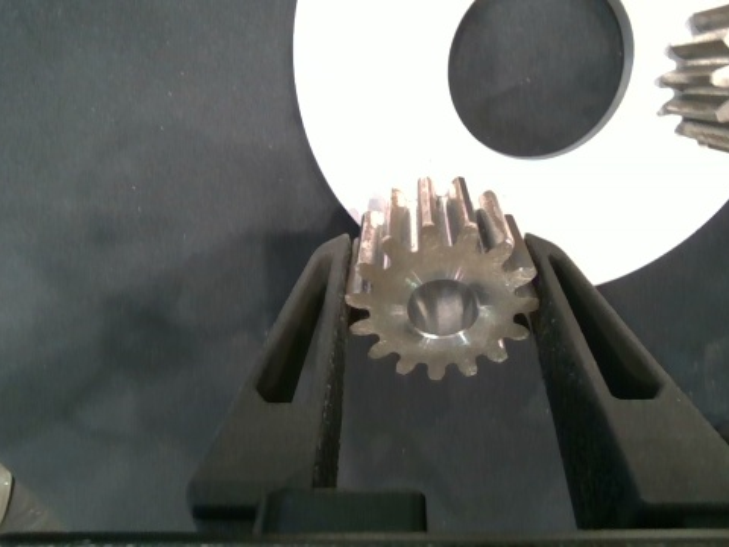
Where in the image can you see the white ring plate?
[351, 91]

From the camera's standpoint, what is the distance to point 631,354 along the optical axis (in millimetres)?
81

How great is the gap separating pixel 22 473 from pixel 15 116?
155 mm

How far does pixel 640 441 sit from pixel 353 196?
10.8 centimetres

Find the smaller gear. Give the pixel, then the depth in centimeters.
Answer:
[439,298], 10.4 centimeters

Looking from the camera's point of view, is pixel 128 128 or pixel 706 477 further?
pixel 128 128

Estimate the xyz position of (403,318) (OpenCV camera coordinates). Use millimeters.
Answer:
(8, 9, 104)

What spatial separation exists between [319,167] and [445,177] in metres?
0.039

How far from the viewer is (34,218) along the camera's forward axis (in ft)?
0.577

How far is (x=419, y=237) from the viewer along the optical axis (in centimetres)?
9.7

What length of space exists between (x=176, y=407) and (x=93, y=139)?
104 mm

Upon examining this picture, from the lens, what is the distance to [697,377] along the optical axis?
16.8cm

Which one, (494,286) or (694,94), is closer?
(494,286)

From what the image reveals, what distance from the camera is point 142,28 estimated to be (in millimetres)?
149

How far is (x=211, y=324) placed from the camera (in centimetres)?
18.3

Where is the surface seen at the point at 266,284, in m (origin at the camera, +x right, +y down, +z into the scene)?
(-0.034, 0.004, 0.175)

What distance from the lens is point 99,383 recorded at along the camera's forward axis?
0.199 metres

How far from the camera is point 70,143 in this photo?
165 millimetres
